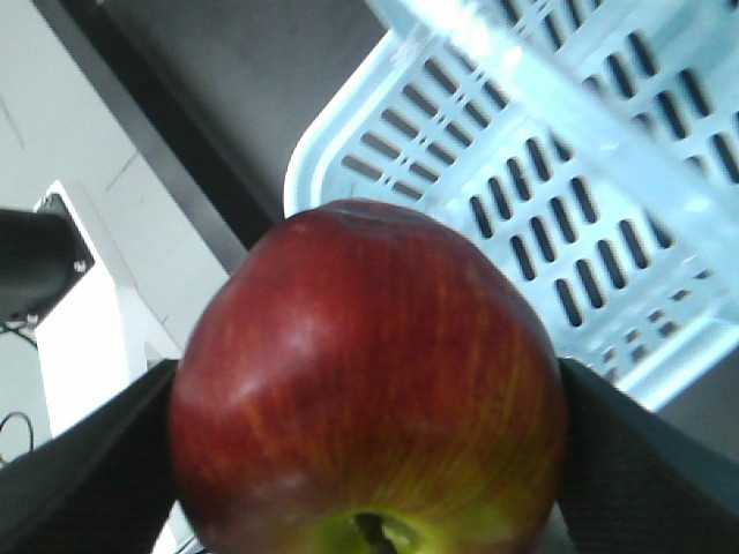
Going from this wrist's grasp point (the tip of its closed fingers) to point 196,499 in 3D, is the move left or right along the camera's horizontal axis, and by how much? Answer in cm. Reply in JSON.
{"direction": "left", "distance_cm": 2.6}

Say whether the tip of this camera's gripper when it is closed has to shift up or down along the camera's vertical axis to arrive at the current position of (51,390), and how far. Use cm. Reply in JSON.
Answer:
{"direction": "down", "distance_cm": 8.5}

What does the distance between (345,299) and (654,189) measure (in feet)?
0.338

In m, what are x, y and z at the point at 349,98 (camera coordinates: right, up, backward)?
(-0.010, 0.079, -0.284)

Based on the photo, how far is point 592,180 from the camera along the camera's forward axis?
338mm

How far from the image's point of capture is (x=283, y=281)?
97mm

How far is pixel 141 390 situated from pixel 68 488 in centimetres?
3.4

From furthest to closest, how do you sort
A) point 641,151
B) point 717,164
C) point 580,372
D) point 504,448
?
point 717,164 > point 641,151 > point 580,372 > point 504,448

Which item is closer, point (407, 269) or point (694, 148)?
point (407, 269)

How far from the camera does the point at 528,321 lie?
103mm

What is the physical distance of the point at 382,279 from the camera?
95 millimetres

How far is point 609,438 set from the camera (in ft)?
0.281

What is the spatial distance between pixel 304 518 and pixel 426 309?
0.125 feet

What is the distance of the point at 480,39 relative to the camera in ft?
0.563

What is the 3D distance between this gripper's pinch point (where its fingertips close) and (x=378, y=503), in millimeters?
32

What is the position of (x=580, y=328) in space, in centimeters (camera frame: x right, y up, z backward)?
(12.3, -4.2, -33.8)

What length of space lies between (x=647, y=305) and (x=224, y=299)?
281 mm

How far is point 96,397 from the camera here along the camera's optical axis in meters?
0.465

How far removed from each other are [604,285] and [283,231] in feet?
0.897

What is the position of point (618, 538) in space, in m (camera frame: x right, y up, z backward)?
(0.030, -0.034, -0.070)

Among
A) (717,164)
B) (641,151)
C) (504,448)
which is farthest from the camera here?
(717,164)

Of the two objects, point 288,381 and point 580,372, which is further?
point 580,372

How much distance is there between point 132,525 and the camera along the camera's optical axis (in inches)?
2.65

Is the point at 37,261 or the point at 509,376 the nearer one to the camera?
the point at 509,376

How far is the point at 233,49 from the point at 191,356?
0.470m

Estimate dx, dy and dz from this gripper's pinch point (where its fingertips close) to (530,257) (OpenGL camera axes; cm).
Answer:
(9.9, 3.0, -23.2)

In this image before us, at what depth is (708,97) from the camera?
31.4 cm
